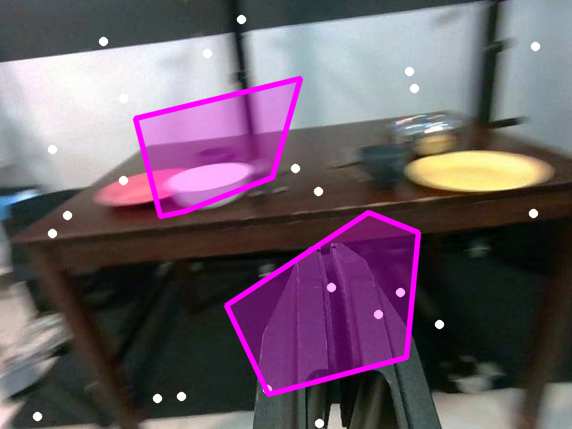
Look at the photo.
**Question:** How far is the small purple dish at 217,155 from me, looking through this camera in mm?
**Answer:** 753 millimetres

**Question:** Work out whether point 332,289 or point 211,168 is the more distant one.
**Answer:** Point 211,168

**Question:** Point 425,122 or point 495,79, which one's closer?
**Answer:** Point 425,122

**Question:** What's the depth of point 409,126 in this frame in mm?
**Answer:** 744 millimetres

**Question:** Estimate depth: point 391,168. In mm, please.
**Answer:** 604 millimetres

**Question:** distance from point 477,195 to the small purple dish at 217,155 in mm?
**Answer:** 488 millimetres

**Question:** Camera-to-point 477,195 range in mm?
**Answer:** 534 millimetres

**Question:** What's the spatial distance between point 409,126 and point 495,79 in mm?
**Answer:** 603 millimetres

